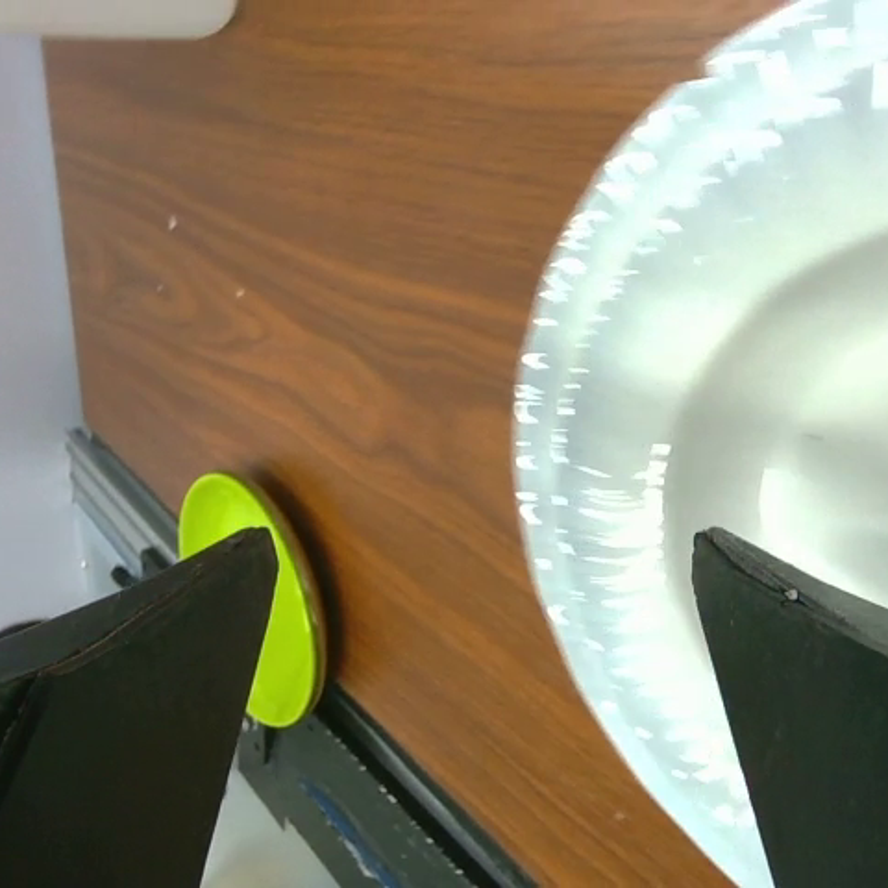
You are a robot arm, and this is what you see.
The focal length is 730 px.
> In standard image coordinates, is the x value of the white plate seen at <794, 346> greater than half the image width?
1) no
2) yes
2
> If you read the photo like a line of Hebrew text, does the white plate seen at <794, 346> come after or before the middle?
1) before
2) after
1
